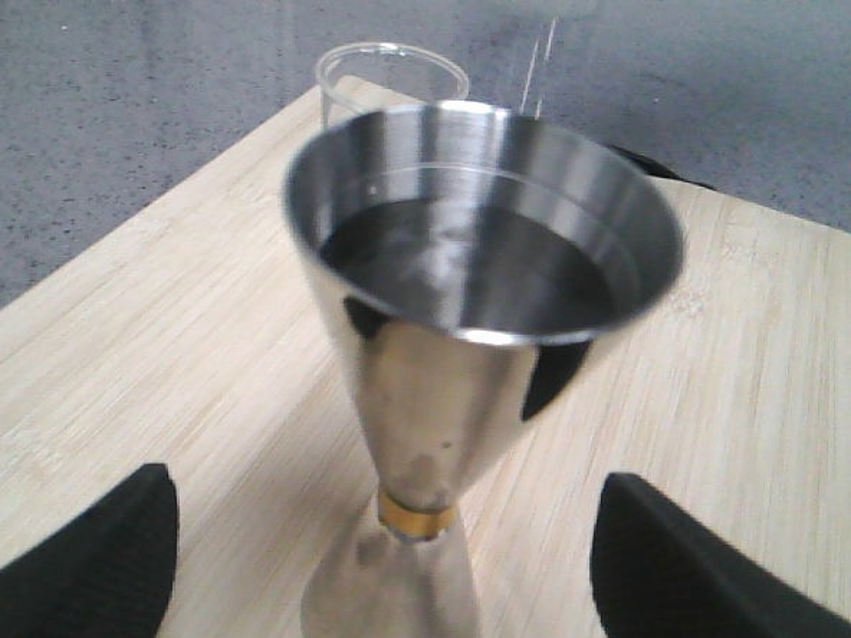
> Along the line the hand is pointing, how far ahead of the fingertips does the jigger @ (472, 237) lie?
To be level with the jigger @ (472, 237), the gripper must still advance 1.1 cm.
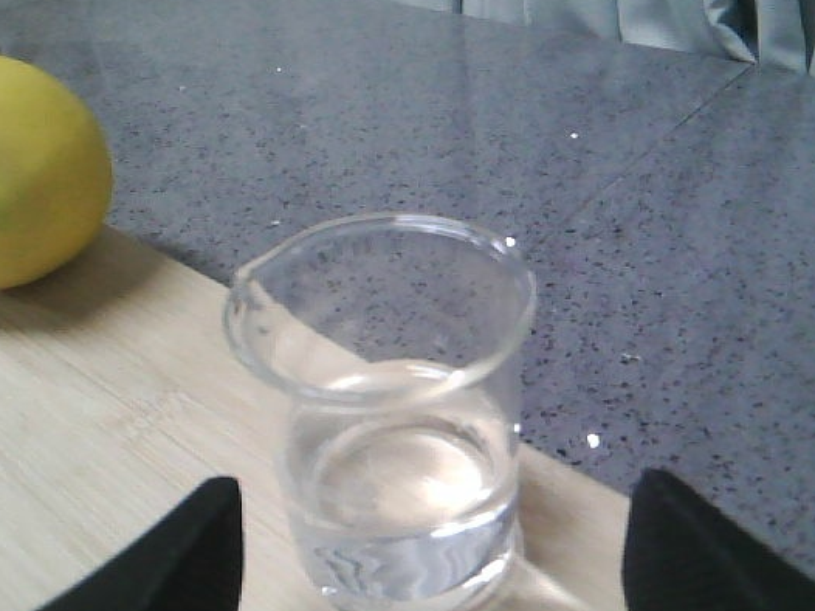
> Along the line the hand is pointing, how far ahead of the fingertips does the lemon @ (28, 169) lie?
To be level with the lemon @ (28, 169), the gripper must still advance 10.0 cm.
